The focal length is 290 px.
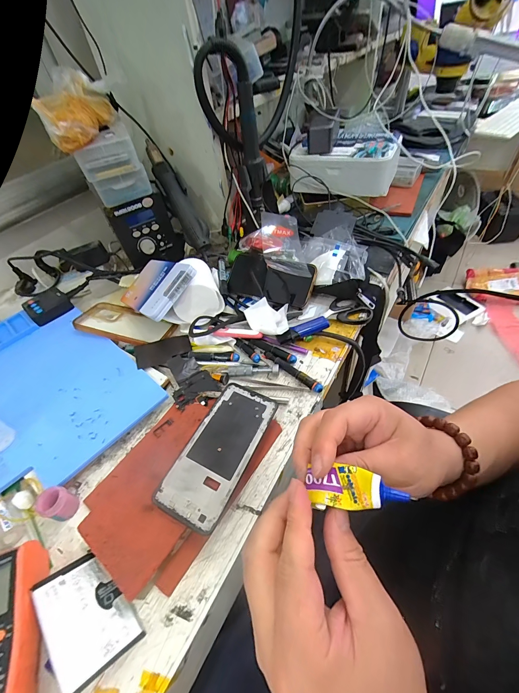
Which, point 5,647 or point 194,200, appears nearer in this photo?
point 5,647

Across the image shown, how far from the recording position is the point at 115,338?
495 mm

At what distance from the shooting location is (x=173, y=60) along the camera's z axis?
493 millimetres

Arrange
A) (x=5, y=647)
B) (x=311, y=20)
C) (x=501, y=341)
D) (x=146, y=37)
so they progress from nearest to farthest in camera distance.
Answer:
(x=5, y=647)
(x=146, y=37)
(x=311, y=20)
(x=501, y=341)

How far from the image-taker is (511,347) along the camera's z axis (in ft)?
4.383

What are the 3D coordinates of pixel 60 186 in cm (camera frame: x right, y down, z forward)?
(-43.3, -34.8, 63.8)

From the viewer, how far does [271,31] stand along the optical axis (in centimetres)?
86.4

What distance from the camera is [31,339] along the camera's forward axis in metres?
0.519

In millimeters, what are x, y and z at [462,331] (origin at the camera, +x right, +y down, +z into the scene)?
(964, -71, 1392)

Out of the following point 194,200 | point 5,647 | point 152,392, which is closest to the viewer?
point 5,647

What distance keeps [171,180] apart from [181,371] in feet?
1.310

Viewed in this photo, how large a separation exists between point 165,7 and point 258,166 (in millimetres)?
262

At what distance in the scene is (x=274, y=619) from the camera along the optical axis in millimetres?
159

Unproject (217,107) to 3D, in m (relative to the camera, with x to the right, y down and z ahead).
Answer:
(-0.086, -0.488, 0.600)

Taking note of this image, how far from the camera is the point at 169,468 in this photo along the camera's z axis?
1.071 ft

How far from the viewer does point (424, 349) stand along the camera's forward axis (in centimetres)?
135.8

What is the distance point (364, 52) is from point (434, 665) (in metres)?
1.383

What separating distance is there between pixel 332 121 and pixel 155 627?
85.7cm

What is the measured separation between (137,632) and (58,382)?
0.338 meters

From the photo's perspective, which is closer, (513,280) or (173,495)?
(173,495)

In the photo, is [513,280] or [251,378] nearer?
[251,378]

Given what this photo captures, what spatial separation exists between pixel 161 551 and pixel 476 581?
0.263m

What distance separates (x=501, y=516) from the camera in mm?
235
